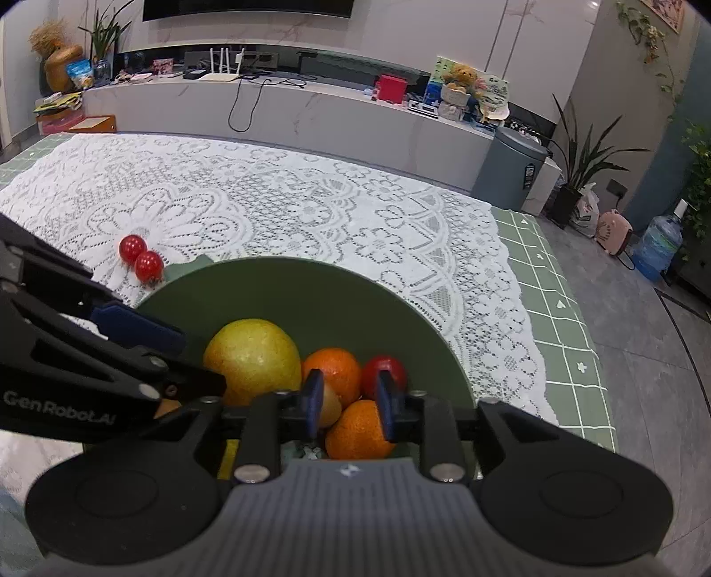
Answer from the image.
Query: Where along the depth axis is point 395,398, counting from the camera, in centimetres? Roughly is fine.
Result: 11 centimetres.
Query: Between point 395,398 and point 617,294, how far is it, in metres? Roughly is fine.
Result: 1.73 metres.
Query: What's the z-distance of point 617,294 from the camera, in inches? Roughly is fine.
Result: 49 inches.
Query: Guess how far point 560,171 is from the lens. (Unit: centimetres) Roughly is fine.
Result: 136 centimetres.
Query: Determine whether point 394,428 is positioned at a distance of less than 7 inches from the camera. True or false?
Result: True.
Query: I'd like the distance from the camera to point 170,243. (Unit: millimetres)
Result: 315 millimetres.
